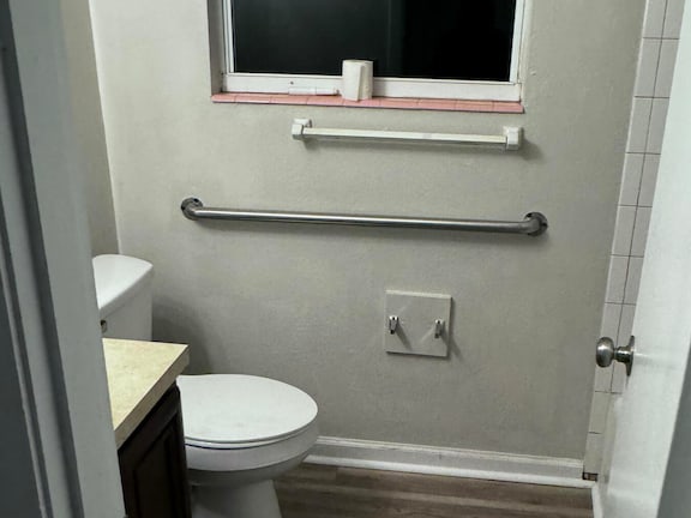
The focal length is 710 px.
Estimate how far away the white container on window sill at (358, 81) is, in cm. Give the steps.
Edge pixels: (356, 59), (356, 102)
True size: about 12.0 cm
Size in the image = 102 - 59 = 43 px
Depth = focal length * true size / size in the image = 710 * 12.0 / 43 = 198.1 cm
